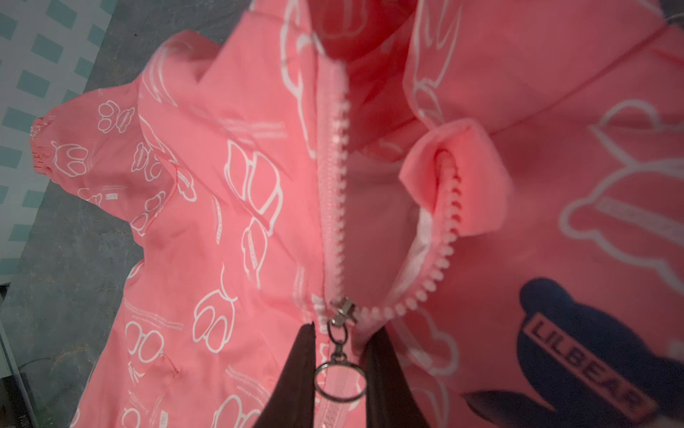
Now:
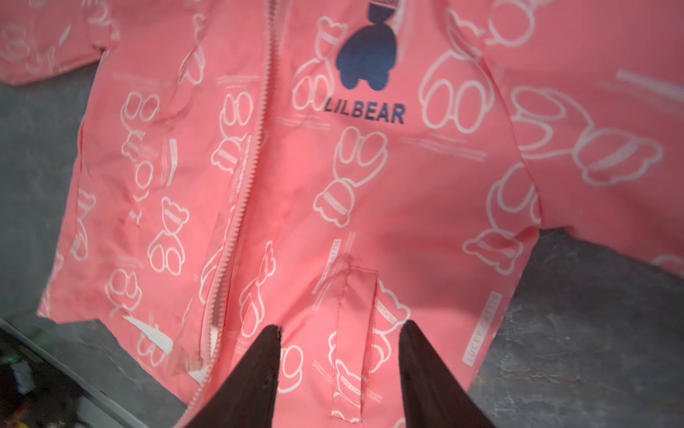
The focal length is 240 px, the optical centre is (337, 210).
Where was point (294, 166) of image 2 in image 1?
hidden
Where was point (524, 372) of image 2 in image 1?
out of view
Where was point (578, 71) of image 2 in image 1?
out of view
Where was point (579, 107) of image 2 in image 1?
out of view
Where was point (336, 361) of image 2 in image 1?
out of view
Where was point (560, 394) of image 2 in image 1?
out of view
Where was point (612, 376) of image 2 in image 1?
out of view
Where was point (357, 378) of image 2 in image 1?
out of view
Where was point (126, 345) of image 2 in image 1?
out of view
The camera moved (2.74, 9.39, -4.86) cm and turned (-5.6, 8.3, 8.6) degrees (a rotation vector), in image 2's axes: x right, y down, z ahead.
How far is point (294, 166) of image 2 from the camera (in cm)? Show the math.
Match in image 1: hidden, so can't triangulate
Depth: about 18.5 cm
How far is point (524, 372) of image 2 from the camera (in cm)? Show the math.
Match in image 1: out of view, so can't triangulate
Depth: about 14.7 cm
